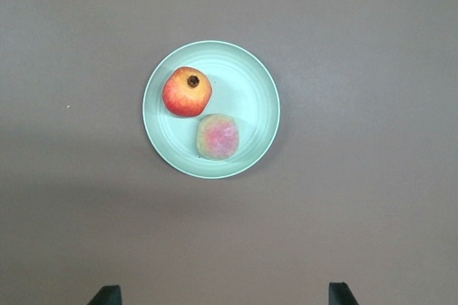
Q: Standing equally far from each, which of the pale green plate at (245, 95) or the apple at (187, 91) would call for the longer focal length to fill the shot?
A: the apple
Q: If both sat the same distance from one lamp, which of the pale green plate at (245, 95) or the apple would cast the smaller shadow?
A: the apple
